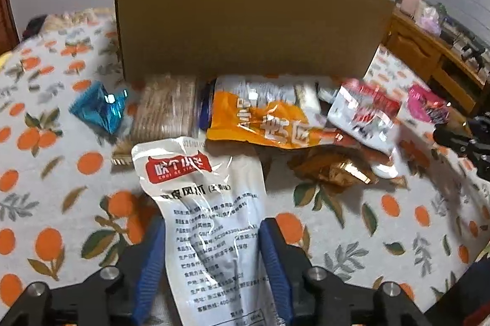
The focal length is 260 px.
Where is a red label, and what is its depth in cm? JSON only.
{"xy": [170, 168], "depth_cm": 14.2}
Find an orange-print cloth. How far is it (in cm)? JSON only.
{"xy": [31, 201], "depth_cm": 14.4}
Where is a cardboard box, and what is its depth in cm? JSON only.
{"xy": [203, 11], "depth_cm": 19.4}
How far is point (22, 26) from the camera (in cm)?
147.2
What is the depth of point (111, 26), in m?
0.339
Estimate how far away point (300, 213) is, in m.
0.163
